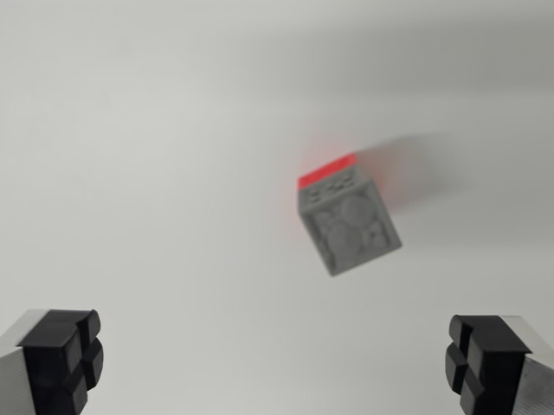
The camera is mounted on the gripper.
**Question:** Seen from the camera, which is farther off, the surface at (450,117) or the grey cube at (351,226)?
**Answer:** The surface at (450,117)

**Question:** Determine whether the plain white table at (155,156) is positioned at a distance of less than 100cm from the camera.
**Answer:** Yes

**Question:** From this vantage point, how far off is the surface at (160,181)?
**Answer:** 40.3cm

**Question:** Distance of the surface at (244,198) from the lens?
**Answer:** 40.5cm

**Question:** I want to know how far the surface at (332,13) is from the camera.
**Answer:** 35.4cm

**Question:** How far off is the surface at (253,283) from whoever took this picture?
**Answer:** 43.1cm

